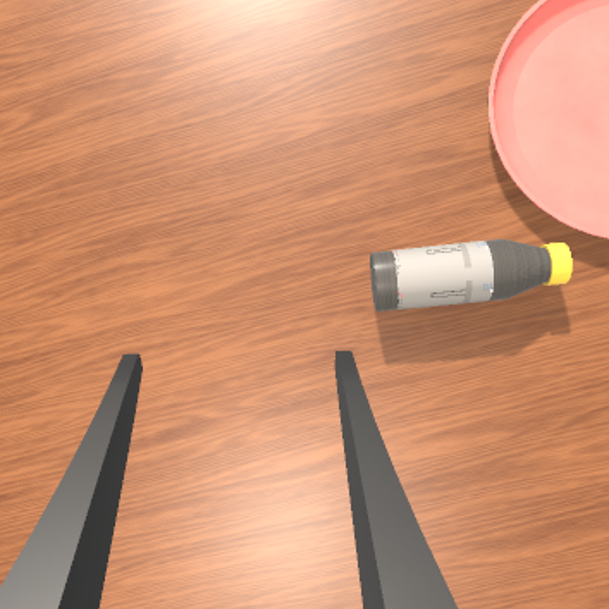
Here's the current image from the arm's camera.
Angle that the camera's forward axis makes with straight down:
8 degrees
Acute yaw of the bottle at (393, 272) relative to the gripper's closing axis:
4 degrees
